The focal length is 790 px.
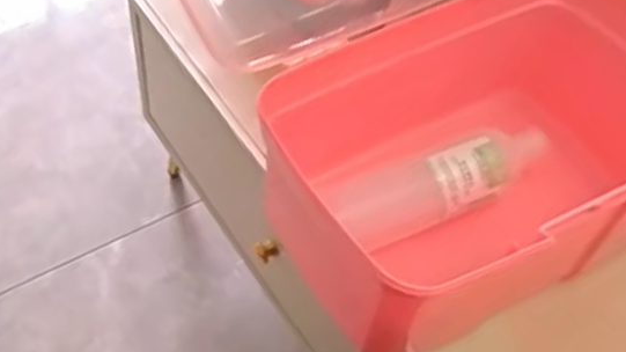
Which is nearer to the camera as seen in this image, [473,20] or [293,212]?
[473,20]

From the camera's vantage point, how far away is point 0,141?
1163 millimetres

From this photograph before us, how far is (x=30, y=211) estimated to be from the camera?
1089mm

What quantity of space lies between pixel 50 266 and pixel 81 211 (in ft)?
0.319

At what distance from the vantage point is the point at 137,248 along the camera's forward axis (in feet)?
3.473

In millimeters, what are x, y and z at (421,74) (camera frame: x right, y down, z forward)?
(88, -84, 690)

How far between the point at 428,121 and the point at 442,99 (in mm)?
27

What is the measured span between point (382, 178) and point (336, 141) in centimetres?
5.7

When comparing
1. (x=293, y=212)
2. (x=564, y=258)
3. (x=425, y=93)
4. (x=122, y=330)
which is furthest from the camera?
(x=122, y=330)

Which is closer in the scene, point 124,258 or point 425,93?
point 425,93

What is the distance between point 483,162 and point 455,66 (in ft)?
0.310

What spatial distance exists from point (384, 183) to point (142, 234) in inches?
20.22

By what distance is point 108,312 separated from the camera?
1.005 m

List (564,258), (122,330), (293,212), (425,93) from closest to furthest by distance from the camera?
(564,258) < (425,93) < (293,212) < (122,330)

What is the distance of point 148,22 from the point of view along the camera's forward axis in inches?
34.11

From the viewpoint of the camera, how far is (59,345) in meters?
0.977

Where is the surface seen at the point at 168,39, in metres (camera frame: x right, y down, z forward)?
(-0.155, -0.145, 0.838)

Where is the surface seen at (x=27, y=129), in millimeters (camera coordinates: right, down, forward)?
(-441, -75, 1175)

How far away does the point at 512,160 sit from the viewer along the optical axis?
0.708 metres

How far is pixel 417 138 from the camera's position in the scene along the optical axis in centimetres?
76.6

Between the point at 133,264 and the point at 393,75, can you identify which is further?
the point at 133,264

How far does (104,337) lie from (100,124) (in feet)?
1.160

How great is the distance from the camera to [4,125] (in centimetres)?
117.2
